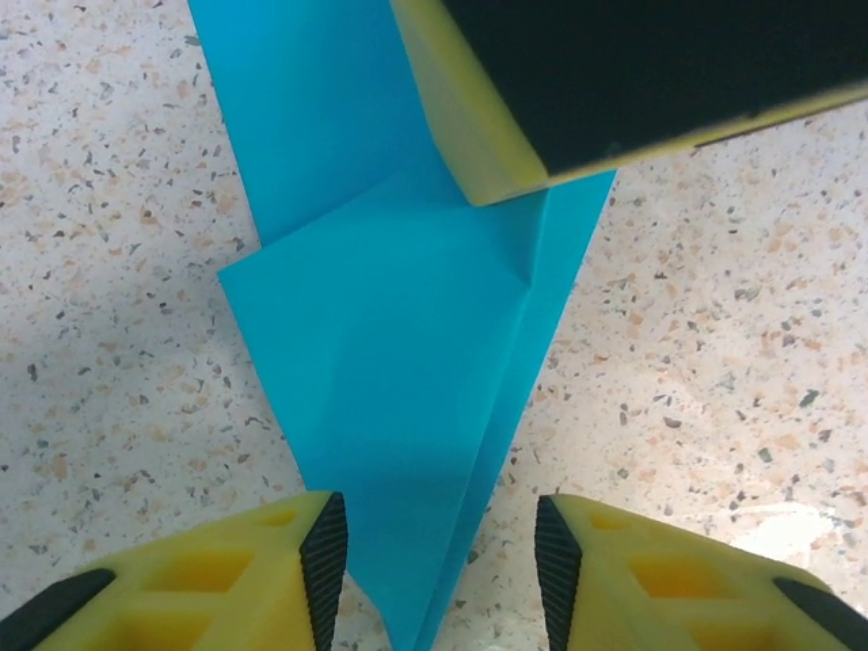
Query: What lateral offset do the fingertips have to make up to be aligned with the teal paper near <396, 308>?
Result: left by 1.1 centimeters
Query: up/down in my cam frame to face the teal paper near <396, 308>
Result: up
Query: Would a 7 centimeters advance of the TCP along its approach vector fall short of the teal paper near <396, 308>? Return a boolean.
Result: false
